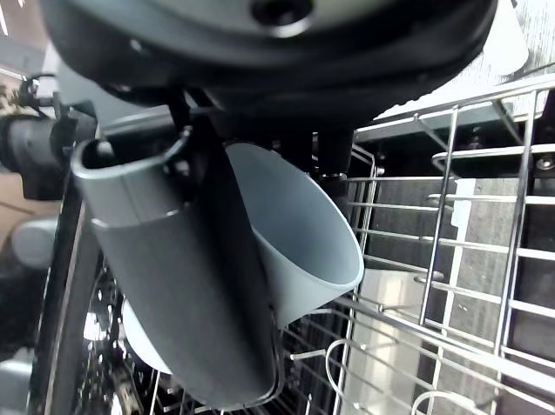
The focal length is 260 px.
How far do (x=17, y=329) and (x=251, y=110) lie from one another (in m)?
0.197

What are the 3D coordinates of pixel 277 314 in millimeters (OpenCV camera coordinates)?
(0, 40, 97)

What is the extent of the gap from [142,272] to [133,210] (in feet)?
0.053

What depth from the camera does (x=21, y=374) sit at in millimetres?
145

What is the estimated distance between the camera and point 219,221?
0.060m

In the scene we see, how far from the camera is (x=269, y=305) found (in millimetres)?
85

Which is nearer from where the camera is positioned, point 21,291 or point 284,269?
point 284,269

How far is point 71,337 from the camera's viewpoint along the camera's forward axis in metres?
0.153

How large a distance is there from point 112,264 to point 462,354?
0.171 m

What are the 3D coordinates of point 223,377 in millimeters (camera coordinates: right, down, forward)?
(-17, 52, 79)

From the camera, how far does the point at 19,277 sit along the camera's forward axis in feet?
0.520

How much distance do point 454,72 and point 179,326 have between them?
0.088 metres

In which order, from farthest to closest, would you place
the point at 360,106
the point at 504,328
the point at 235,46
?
the point at 504,328
the point at 360,106
the point at 235,46

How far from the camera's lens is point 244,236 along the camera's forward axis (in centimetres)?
7.0

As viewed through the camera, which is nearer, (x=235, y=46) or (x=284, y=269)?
(x=235, y=46)

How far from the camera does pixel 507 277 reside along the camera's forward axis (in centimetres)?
14.0

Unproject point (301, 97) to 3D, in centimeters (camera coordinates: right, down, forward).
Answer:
(0.5, -2.4, 5.8)

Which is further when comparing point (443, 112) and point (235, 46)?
point (443, 112)

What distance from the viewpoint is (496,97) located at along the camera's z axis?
14.8 cm

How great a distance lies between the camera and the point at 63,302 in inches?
5.86

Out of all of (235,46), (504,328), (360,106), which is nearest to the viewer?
(235,46)

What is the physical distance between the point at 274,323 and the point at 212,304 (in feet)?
0.099
